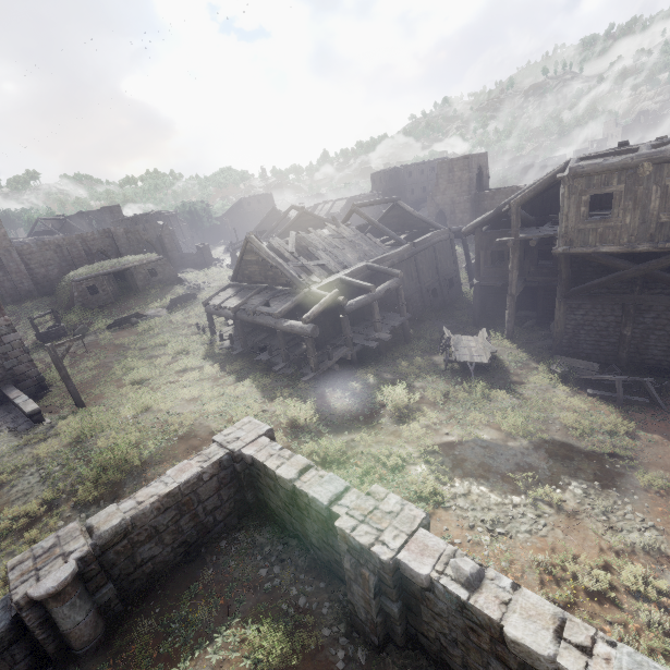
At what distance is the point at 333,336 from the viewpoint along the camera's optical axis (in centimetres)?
1999

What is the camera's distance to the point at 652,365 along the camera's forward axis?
15.7 meters

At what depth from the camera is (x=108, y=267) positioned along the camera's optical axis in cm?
3175

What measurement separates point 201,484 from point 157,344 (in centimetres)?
1810

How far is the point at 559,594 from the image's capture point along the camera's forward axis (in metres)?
7.45

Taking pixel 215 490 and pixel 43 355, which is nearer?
pixel 215 490

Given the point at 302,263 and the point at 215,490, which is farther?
the point at 302,263

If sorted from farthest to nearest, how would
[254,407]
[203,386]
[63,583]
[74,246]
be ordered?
1. [74,246]
2. [203,386]
3. [254,407]
4. [63,583]

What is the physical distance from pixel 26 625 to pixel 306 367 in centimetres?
1255

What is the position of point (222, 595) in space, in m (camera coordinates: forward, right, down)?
(7.97, -2.58, 5.97)

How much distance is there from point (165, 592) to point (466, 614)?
6859 mm

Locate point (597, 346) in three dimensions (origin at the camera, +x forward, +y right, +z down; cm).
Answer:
(1668, 1242, 56)

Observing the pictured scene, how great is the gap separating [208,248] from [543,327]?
136ft

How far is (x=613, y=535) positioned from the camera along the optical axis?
338 inches

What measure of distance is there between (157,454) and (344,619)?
27.6 feet

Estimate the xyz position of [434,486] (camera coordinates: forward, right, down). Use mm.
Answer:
(10223, 2887, 4416)

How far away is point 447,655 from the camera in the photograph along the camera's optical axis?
20.1ft

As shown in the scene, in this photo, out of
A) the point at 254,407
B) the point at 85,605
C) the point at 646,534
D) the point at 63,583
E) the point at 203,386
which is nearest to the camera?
the point at 63,583

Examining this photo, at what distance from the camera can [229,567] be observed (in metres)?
8.62

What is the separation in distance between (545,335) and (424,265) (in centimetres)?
901

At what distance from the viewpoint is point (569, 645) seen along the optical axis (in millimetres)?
4587

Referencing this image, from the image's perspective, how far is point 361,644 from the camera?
6824 mm

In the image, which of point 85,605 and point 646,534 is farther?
point 646,534
